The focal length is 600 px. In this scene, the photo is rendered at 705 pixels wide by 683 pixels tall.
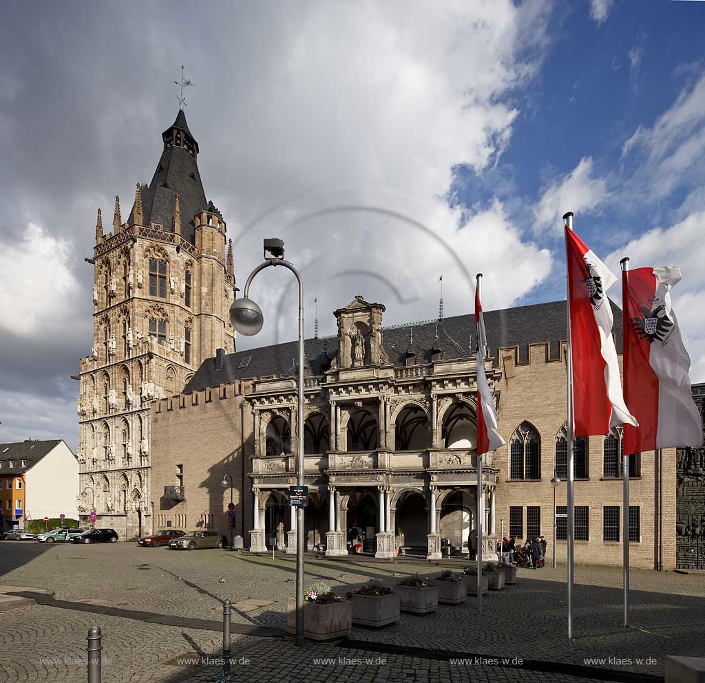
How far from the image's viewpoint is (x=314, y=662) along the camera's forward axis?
10.6m

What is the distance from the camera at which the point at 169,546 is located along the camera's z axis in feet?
128

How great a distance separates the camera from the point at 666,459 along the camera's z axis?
1121 inches

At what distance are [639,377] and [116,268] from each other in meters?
53.6

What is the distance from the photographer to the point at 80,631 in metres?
13.3

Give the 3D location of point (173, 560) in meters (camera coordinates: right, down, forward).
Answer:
(-9.08, 11.12, 30.52)

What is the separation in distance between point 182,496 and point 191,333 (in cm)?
1810

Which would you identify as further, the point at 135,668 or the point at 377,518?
the point at 377,518

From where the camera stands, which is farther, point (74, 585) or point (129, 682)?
point (74, 585)

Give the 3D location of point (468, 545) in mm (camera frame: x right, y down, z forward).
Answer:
(6166, 10868, 32031)

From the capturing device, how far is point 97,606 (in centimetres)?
1661

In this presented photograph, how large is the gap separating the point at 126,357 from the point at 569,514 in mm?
49312

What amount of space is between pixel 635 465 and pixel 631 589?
9.79 m

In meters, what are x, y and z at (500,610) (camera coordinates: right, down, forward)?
(3.98, 7.22, 16.16)

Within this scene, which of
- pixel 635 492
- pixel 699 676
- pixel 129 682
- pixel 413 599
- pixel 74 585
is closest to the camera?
pixel 699 676

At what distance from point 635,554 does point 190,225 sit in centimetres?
4994

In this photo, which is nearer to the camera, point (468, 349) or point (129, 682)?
point (129, 682)

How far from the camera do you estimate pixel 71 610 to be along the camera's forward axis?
16047 millimetres

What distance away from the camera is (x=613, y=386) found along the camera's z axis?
12.9 metres

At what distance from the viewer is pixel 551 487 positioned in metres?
31.0

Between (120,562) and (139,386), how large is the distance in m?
25.6

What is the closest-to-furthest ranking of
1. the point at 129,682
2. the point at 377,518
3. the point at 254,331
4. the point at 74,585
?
the point at 129,682 < the point at 254,331 < the point at 74,585 < the point at 377,518

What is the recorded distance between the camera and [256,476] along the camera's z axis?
37.0 metres
